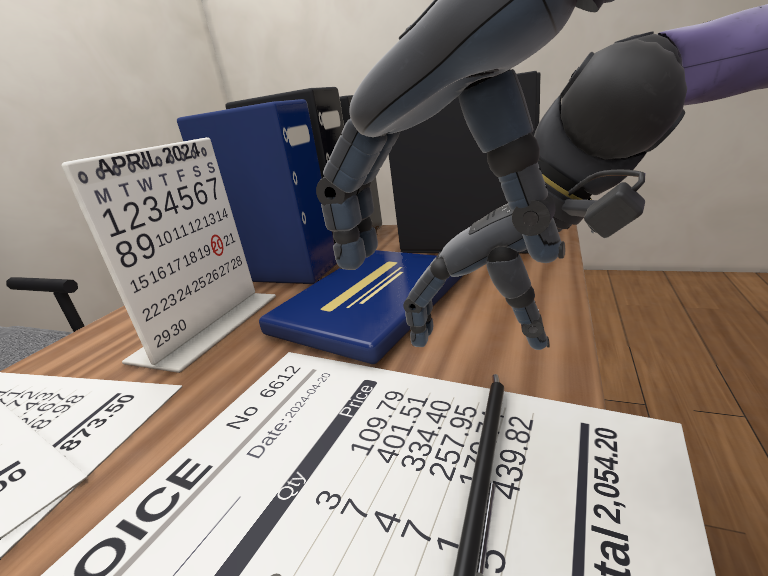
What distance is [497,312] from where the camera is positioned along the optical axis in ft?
2.151

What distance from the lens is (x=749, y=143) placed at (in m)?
1.935

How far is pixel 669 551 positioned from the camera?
300 millimetres

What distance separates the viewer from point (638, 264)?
7.688 feet

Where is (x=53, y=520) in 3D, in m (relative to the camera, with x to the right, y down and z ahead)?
(-0.330, 0.232, 0.402)

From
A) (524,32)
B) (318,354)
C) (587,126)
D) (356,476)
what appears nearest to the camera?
(524,32)

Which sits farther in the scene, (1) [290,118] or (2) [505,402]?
(1) [290,118]

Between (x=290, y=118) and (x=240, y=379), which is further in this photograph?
(x=290, y=118)

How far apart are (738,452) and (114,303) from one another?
2680 millimetres

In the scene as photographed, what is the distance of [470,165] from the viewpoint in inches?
32.39

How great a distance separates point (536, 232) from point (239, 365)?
53.6cm

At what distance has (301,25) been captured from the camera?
2.423 metres

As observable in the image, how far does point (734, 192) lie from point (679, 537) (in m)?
2.420

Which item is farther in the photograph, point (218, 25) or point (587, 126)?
point (218, 25)

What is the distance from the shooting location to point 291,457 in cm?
43.1

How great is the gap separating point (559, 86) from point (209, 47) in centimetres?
220.2

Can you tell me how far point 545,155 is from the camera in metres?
0.279

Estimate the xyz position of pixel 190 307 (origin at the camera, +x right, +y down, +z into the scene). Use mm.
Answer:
(-331, 33, 688)

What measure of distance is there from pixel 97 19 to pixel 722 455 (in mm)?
3146

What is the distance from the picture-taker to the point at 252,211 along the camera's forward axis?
2.728 feet

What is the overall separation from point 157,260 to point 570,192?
59.6 centimetres

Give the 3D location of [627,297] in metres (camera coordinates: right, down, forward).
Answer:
(1.270, 0.050, 2.098)

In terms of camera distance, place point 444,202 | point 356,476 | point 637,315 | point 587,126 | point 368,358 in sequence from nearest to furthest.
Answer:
point 587,126 < point 356,476 < point 368,358 < point 444,202 < point 637,315
